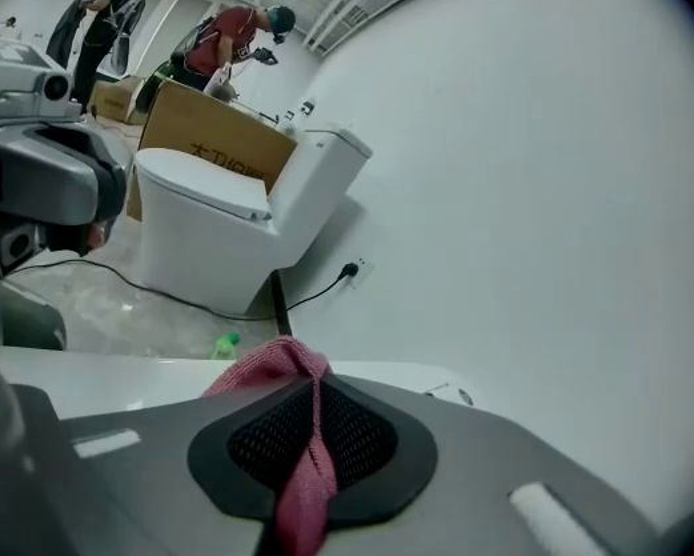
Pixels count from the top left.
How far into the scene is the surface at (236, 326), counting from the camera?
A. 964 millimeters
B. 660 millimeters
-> B.
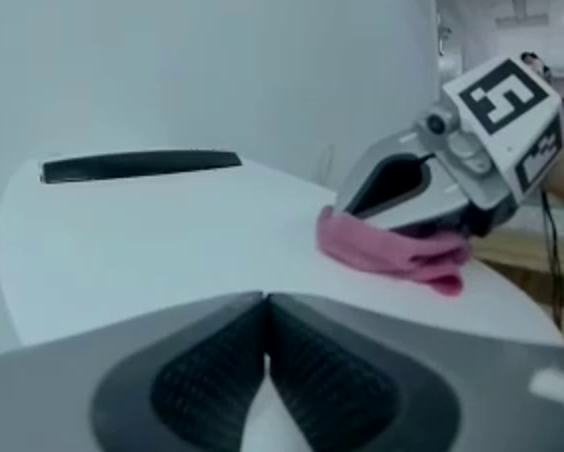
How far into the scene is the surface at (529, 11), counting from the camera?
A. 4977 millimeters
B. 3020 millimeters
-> B.
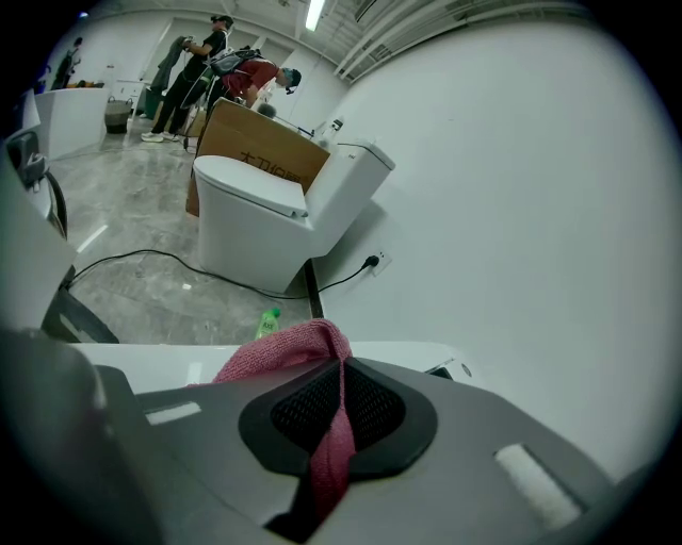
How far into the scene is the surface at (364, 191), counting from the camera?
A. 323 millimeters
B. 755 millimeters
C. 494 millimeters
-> C.
